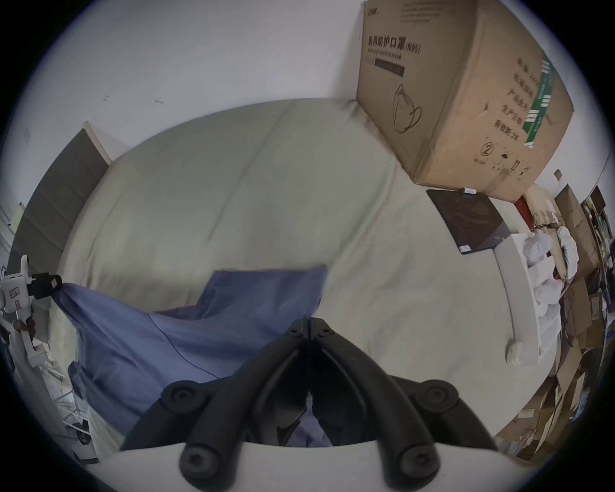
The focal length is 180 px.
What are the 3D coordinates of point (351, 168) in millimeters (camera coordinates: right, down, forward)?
(95, -166, 358)

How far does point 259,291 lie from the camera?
21.6 centimetres

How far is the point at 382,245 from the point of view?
0.886 feet

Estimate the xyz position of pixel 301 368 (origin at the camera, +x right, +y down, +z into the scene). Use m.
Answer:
(-0.003, 0.060, 0.077)

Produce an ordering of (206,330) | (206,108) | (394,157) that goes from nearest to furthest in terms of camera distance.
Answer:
(206,330) < (394,157) < (206,108)

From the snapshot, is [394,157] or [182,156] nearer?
[394,157]

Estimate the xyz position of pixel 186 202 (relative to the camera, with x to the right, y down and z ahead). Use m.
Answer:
(-0.260, -0.094, 0.329)

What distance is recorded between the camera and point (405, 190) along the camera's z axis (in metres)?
0.330

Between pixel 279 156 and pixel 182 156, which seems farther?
pixel 182 156

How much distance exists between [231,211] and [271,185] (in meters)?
0.092

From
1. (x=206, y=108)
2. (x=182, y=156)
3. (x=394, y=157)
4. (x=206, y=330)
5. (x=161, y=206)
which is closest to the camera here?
(x=206, y=330)

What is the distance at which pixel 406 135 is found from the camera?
1.116 ft

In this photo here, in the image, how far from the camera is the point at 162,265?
26.1 cm

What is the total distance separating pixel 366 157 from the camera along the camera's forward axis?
0.380m

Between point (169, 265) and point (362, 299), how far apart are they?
0.322m

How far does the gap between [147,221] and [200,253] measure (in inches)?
8.21

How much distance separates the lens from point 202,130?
511 millimetres

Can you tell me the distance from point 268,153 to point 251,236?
23.2 centimetres

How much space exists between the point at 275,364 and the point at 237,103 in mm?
921

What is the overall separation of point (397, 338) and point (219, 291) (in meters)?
0.251

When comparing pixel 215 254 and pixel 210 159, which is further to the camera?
pixel 210 159

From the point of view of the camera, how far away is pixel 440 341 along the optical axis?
0.638ft

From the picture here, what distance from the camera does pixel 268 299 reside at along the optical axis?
0.675ft
